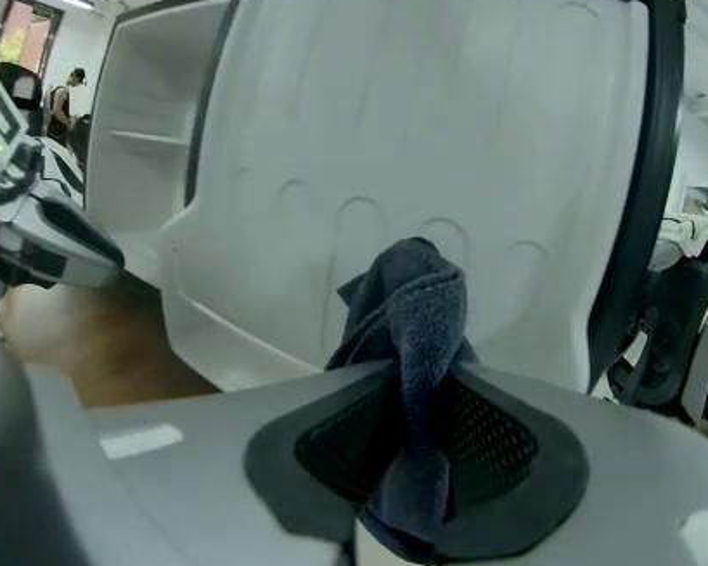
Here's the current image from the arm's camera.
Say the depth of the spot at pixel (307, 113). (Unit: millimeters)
From the viewpoint of this photo, the spot at pixel (307, 113) is 183 millimetres away.

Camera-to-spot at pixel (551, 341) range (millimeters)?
As far as I can tell, the spot at pixel (551, 341) is 155 millimetres from the camera.

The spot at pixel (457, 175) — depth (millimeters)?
The estimated depth of the spot at pixel (457, 175) from the camera is 150 millimetres.

